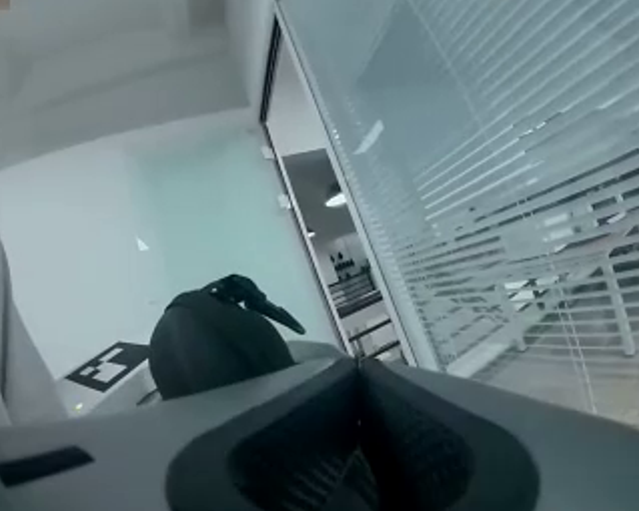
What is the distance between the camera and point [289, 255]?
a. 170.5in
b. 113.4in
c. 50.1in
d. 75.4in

d

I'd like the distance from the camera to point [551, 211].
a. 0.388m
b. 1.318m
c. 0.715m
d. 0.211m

a

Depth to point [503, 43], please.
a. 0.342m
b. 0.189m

a

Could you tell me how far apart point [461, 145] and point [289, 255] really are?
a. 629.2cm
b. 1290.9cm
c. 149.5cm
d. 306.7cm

c

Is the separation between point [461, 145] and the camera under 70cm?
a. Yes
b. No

a

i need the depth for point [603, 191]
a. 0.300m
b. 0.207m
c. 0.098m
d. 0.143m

a

